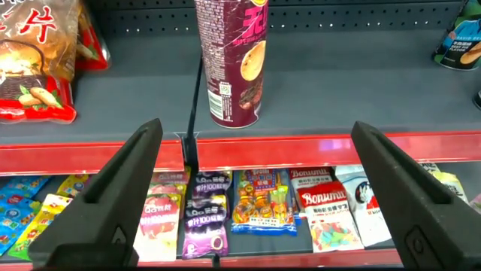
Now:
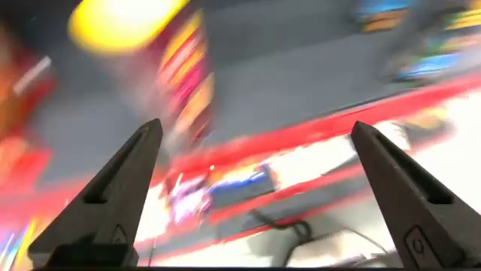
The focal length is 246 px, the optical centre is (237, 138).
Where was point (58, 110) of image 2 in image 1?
[103, 80]
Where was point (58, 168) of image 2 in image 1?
[78, 126]
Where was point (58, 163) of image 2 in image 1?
[81, 122]
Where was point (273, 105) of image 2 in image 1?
[327, 109]
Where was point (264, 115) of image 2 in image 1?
[315, 117]
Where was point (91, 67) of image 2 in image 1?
[147, 54]
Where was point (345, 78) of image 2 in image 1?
[415, 99]
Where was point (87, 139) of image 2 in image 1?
[119, 107]
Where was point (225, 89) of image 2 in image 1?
[274, 89]
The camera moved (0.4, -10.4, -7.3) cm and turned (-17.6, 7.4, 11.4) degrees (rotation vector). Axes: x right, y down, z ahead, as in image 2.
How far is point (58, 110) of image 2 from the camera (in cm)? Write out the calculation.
In image 1: (103, 80)
Lens distortion: small
With the camera's turn undone = (103, 80) rotated by (17.6, -7.4, -11.4) degrees = (19, 21)
Parallax in y = 21 - 110 = -89 px
Pixels from centre = 21 - 138 = -117 px
Depth = (focal length × move down - pixels from centre × move ahead) / parallax = (246 × (-10.4) - (-117) × (-7.3)) / (-89) = (-2558.4 - 854.1) / (-89) = -3412.5 / (-89) = 38.3 cm
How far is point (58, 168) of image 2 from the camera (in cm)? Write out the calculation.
In image 1: (78, 126)
Lens distortion: small
With the camera's turn undone = (78, 126) rotated by (17.6, -7.4, -11.4) degrees = (12, 83)
Parallax in y = 83 - 168 = -85 px
Pixels from centre = 83 - 138 = -55 px
Depth = (focal length × move down - pixels from centre × move ahead) / parallax = (246 × (-10.4) - (-55) × (-7.3)) / (-85) = (-2558.4 - 401.5) / (-85) = -2959.9 / (-85) = 34.8 cm
